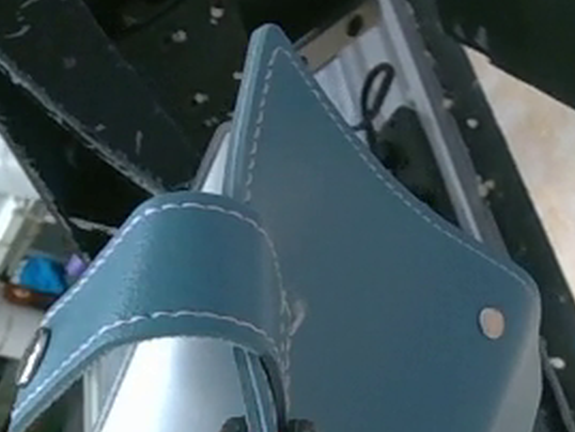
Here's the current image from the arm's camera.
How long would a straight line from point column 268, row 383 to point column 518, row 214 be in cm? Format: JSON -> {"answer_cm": 41.1}
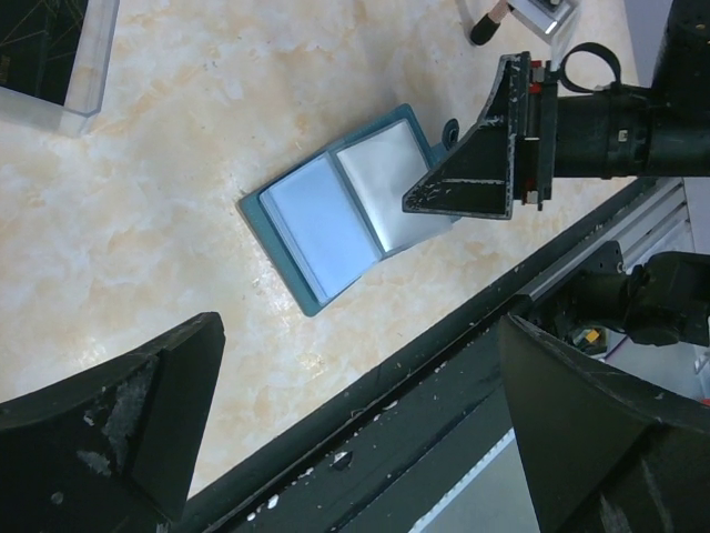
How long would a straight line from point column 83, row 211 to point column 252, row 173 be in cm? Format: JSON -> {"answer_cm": 11.2}
